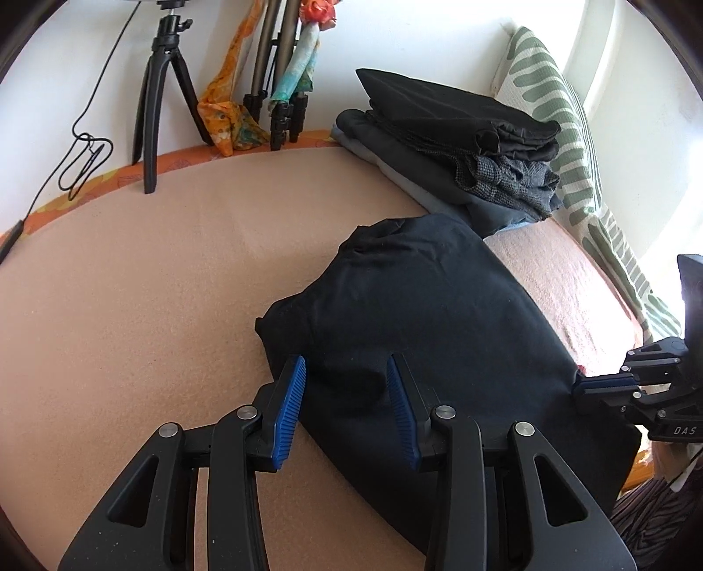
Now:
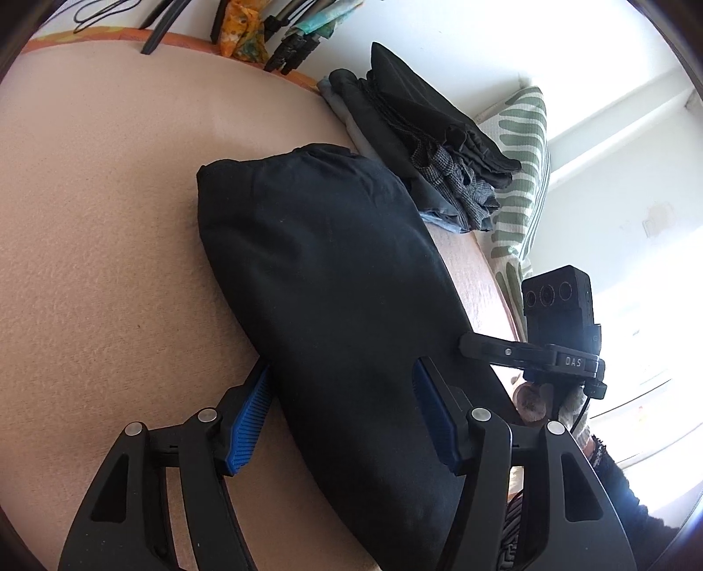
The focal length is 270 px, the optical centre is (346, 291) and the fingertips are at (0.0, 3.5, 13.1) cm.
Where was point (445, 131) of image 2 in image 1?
[475, 139]
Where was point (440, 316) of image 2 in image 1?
[536, 365]
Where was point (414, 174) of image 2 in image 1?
[467, 199]
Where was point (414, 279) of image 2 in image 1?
[502, 337]
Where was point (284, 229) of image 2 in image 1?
[357, 365]
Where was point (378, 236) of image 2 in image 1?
[452, 312]
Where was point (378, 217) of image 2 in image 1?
[448, 288]
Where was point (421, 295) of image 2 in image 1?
[512, 354]
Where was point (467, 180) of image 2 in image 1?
[519, 175]
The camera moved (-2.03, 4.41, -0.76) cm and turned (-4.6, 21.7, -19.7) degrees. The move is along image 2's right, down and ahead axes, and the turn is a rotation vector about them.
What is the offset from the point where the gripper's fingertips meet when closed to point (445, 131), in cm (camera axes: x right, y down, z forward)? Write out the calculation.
In image 1: (475, 139)
Lens distortion: too large to triangulate
Depth by eye: about 21.9 cm
Right of the camera: about 9.8 cm
Down from the camera: about -15.8 cm
Offset = (right, down, depth) - fingertips = (9.8, -15.8, 21.9) - (0.0, 3.5, 13.1) = (9.8, -19.3, 8.8) cm
Would closing now pinch that exact spot? no
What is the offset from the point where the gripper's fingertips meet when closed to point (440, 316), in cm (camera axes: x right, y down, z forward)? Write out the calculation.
In image 1: (536, 365)
Lens distortion: too large to triangulate
Depth by eye: about 17.0 cm
Right of the camera: about 6.1 cm
Down from the camera: about 1.6 cm
Offset = (right, down, depth) - fingertips = (6.1, 1.6, 17.0) - (0.0, 3.5, 13.1) = (6.1, -1.9, 3.9) cm
Would closing now pinch that exact spot? no
